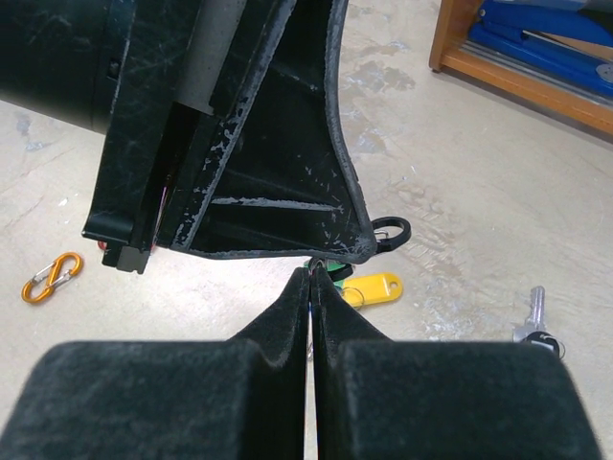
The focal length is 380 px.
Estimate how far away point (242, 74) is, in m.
0.077
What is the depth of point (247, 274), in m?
0.296
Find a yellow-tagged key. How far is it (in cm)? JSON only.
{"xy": [379, 287], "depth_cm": 27.7}
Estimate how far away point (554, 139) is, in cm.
32.5
